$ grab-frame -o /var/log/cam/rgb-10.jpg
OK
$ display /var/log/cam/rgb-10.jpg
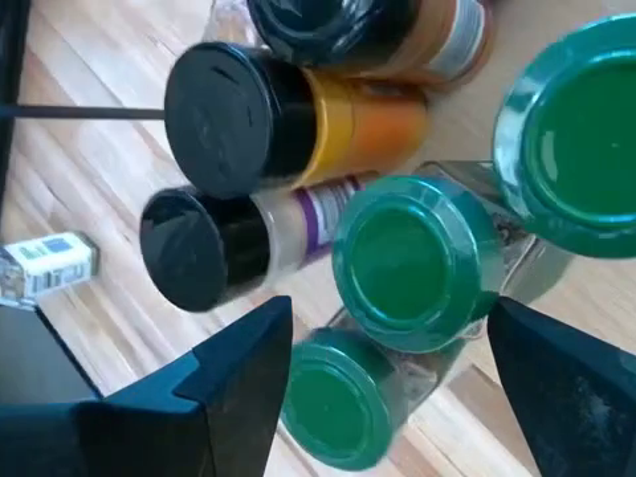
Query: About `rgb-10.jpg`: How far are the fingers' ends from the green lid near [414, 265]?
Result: 1.7 cm
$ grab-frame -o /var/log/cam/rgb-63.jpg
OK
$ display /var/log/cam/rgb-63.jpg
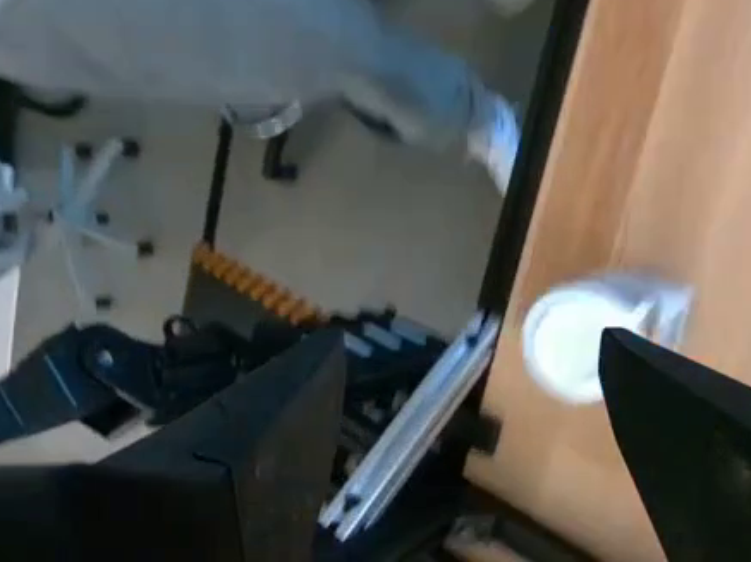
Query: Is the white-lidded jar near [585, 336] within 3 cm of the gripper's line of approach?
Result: nope
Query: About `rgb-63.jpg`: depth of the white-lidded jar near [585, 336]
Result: 21.2 cm
